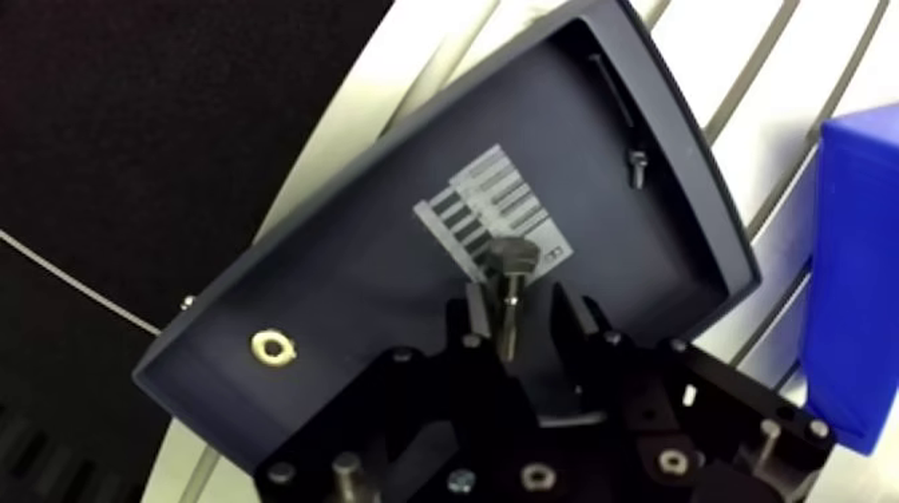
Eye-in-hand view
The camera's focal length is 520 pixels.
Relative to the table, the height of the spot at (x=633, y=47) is 3 cm.
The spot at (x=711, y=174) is 3 cm above the table.
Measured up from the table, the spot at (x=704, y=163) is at 3 cm.
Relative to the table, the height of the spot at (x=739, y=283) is 3 cm.
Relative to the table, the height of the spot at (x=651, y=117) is 3 cm.
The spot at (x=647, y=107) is 3 cm above the table.
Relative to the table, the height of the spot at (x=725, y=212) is 3 cm.
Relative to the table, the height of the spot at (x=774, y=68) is 0 cm.
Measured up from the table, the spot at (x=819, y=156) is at 0 cm.
